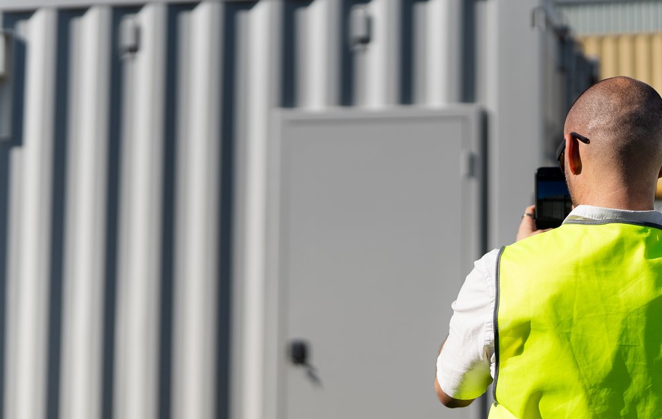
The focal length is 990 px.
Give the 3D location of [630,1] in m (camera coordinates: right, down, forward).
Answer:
(6.32, -4.40, 20.55)

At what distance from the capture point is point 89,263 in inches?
184

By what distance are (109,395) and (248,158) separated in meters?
1.29

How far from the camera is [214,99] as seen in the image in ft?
14.9

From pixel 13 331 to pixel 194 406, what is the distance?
3.28 ft

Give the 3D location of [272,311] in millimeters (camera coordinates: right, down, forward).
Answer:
(-258, 449, 4382)

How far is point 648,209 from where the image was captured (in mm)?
1936

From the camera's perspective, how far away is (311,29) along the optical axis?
4462 millimetres

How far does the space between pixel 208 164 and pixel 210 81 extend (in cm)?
38

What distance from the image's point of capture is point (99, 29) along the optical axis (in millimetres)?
4725

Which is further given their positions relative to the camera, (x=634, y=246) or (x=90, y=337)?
(x=90, y=337)

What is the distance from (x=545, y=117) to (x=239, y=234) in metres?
1.48

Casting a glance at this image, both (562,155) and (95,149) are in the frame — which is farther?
(95,149)

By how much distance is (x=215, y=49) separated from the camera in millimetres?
4562

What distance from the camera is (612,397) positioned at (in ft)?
5.98

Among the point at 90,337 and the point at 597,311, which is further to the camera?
the point at 90,337

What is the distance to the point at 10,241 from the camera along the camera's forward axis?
483 centimetres

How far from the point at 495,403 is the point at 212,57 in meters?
2.91

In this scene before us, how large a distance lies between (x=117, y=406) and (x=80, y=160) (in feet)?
3.85

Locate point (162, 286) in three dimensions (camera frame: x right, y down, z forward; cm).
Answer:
(-77, 35, 458)

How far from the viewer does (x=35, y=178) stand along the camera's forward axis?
479 centimetres
